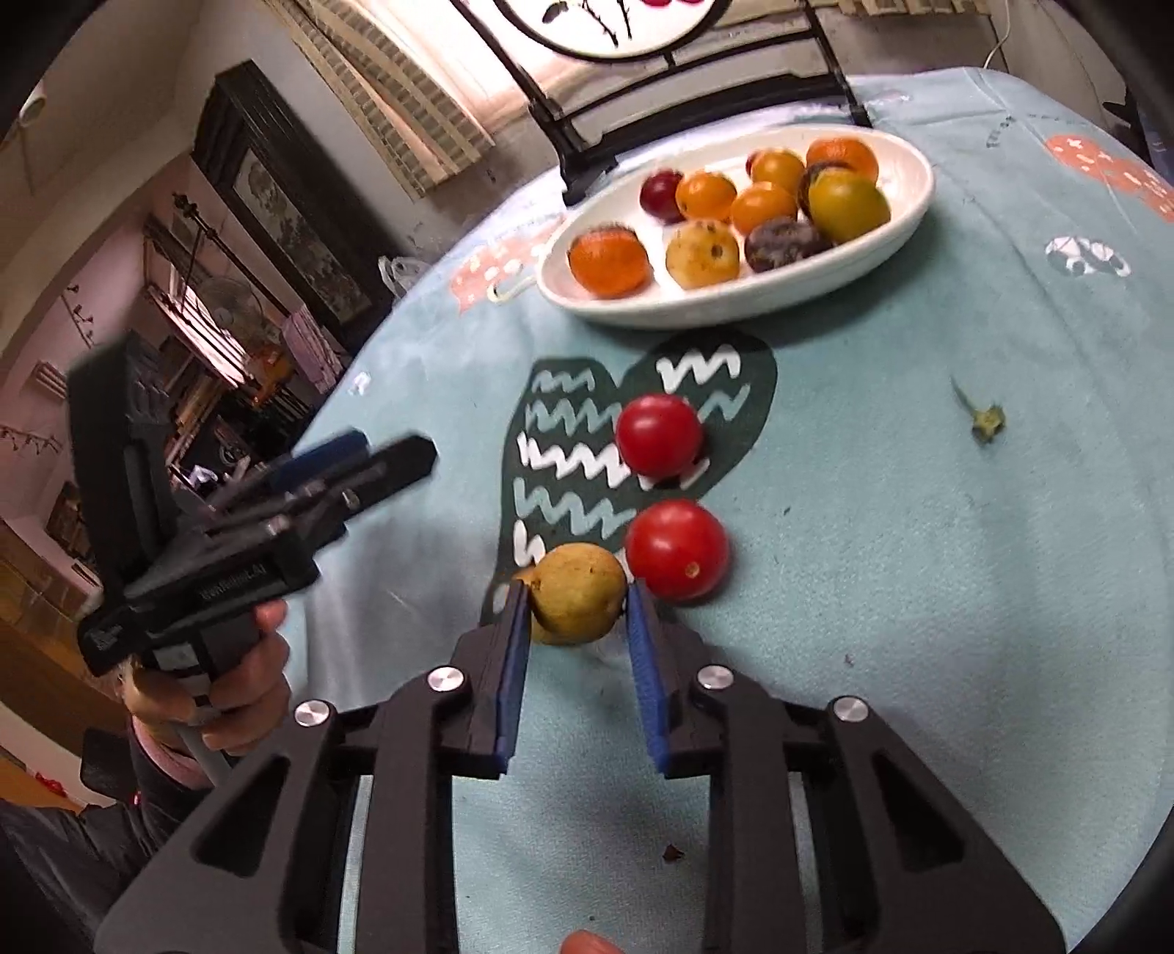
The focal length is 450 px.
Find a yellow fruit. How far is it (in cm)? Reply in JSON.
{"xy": [577, 584], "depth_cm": 11.3}
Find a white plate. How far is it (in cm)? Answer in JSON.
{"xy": [907, 173], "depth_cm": 15.5}
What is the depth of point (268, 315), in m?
1.81
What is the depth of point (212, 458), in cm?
298.4
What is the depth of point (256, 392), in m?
2.86
